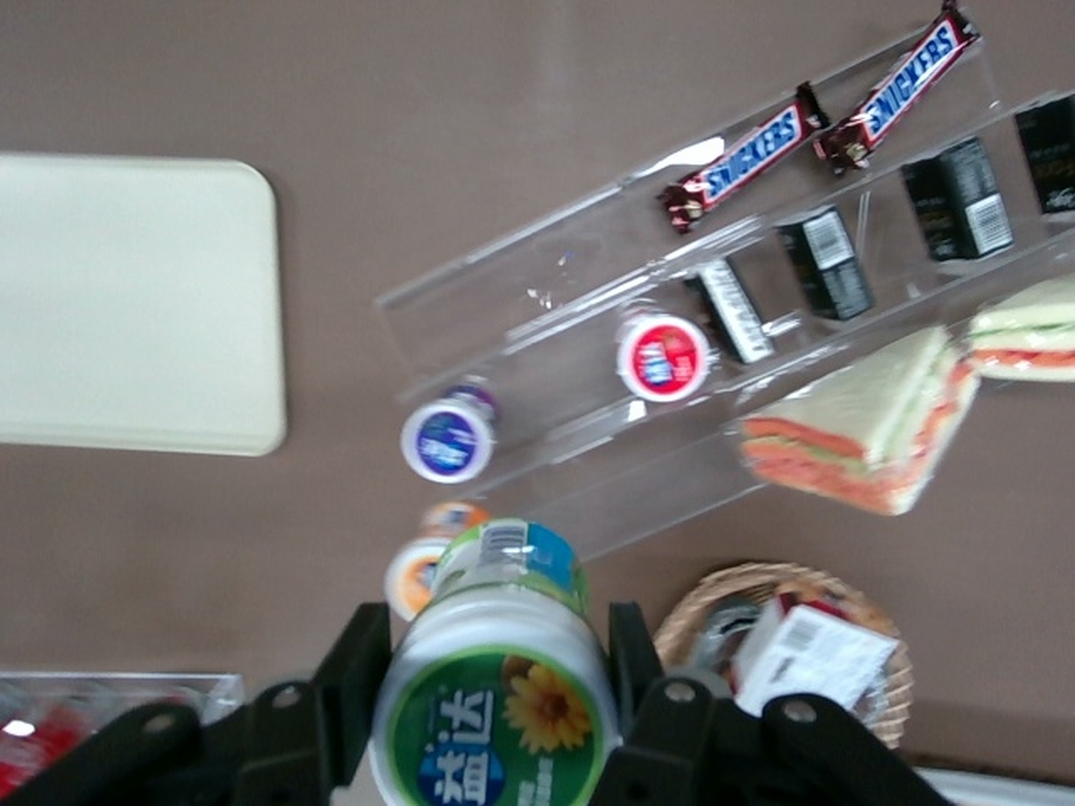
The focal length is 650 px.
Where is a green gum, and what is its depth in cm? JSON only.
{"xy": [491, 689], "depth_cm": 13.6}
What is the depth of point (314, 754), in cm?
9.0
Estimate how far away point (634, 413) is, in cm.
58.3
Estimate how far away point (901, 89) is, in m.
0.48
